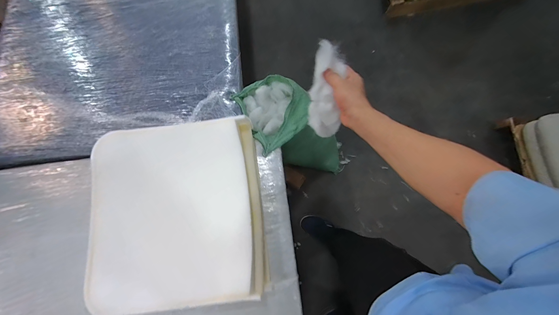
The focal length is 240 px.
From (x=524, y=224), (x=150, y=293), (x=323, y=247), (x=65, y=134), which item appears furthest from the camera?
(x=323, y=247)

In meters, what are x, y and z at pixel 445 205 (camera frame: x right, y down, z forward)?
(0.264, 0.076, 0.376)

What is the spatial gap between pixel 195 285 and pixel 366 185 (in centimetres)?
105.3

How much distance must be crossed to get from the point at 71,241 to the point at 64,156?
0.871 ft

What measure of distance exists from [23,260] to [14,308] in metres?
0.126

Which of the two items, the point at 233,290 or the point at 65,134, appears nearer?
the point at 233,290

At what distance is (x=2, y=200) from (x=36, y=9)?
741 millimetres

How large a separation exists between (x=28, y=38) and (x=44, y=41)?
0.066 meters

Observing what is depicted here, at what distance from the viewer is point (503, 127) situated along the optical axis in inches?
51.00

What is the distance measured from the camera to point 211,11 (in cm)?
87.1

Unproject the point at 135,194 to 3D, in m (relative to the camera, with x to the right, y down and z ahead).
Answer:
(-0.363, 0.094, 0.595)

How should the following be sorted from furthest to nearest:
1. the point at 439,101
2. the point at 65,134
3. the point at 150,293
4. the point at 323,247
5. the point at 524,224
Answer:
1. the point at 439,101
2. the point at 323,247
3. the point at 65,134
4. the point at 150,293
5. the point at 524,224

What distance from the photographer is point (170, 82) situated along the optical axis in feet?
2.603

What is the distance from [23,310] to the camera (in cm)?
65.6

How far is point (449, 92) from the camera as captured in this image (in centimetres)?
136.9

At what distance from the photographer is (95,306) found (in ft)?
1.764

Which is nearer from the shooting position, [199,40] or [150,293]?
[150,293]

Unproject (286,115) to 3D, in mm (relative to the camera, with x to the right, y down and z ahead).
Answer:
(21, -134, 759)

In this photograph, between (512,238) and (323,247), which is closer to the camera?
(512,238)

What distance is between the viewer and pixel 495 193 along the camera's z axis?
27.1 cm

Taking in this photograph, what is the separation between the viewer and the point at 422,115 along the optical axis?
1.475 m

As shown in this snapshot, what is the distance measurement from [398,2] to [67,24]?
1.722 m

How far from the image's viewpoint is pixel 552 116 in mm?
1132
